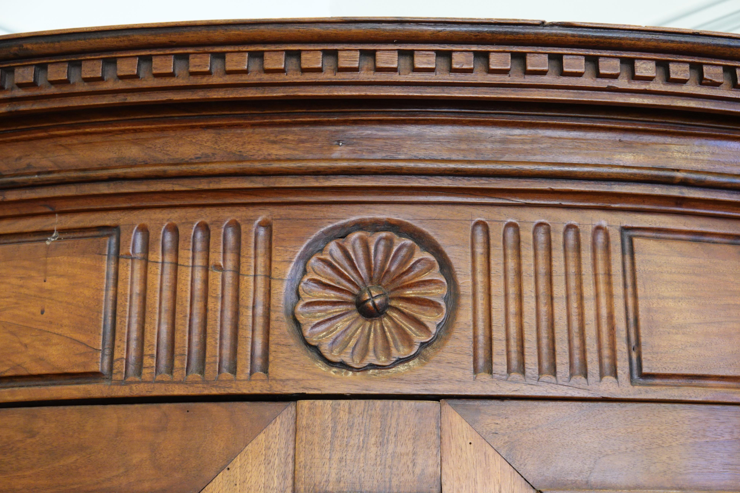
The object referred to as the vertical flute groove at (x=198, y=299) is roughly 3.9 in long.
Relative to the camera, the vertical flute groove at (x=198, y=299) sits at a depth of 26.4 in.
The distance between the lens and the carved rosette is 26.2 in.
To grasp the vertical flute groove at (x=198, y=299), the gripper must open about 0.4 in.
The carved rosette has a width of 3.9 in.
